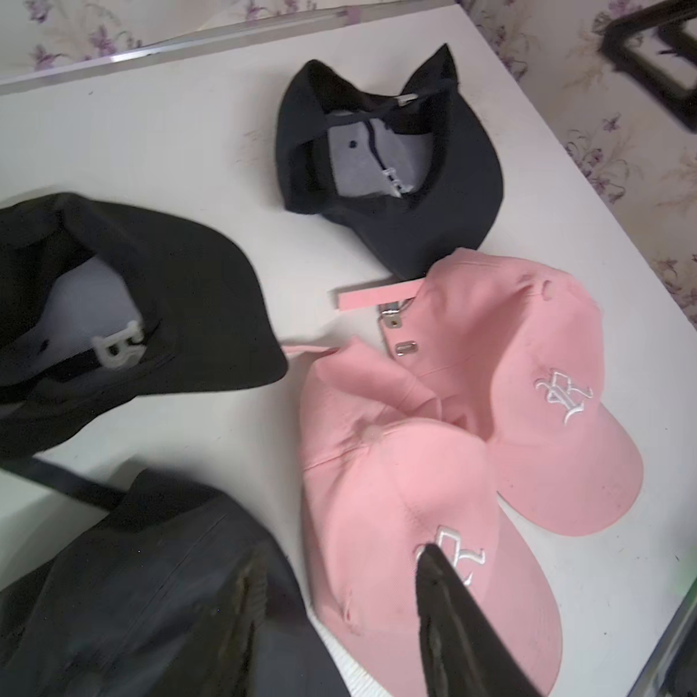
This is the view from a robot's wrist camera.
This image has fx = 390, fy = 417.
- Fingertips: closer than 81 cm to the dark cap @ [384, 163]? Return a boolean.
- true
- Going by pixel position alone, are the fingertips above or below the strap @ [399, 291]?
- below
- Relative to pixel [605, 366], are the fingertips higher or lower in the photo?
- lower
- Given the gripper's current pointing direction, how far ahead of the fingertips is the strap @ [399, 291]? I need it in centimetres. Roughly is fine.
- 30 cm
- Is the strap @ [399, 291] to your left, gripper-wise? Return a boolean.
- false
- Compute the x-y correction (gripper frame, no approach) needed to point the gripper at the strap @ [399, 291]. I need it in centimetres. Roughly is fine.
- right: 5 cm; down: 4 cm
